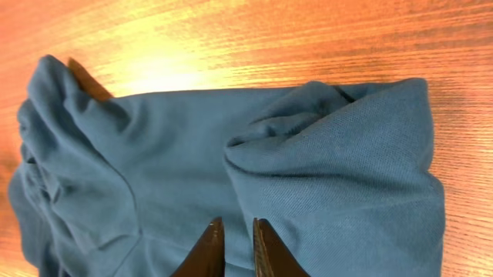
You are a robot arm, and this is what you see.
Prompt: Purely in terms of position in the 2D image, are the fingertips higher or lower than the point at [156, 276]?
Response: higher

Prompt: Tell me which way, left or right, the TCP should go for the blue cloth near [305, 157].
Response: right

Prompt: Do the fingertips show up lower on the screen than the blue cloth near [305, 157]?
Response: yes

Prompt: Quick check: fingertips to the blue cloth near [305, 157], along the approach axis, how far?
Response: approximately 0.074 meters

